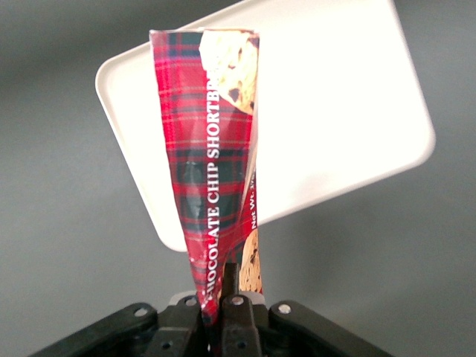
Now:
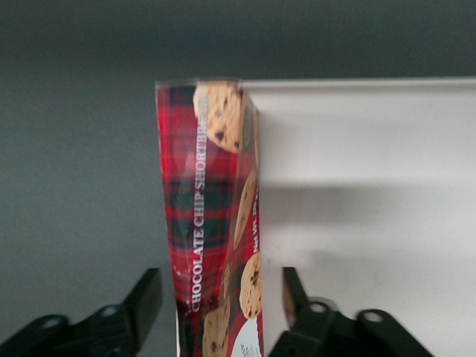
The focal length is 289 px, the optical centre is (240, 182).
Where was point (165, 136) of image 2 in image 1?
moved
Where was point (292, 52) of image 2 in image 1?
[141, 28]
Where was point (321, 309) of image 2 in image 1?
on the gripper
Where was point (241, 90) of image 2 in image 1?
moved
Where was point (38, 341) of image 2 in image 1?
on the gripper
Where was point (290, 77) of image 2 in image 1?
[146, 42]
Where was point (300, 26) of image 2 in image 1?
[139, 13]
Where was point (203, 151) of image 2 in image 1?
moved
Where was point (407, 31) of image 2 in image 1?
out of view
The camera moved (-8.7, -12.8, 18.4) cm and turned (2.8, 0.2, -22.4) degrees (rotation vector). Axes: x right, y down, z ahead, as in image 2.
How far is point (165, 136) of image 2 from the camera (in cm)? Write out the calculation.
Same point in image 1: it moved, so can't triangulate
Depth ≈ 11.3 cm
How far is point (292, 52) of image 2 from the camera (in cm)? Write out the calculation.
Same point in image 1: (141, 28)
Lens distortion: small
Without the rotation = (141, 28) rotated by (-2.8, -0.2, 22.4) degrees = (204, 20)
Shift in x = 204 - 292 = -88 px
Pixels from centre = 204 - 240 = -36 px
Depth = (focal length · move right - pixels from centre · move ahead) / shift = (289 · (-8.7) - (-36) · 18.4) / (-88) = (-2514.3 - (-662.4)) / (-88) = -1851.9 / (-88) = 21.0 cm
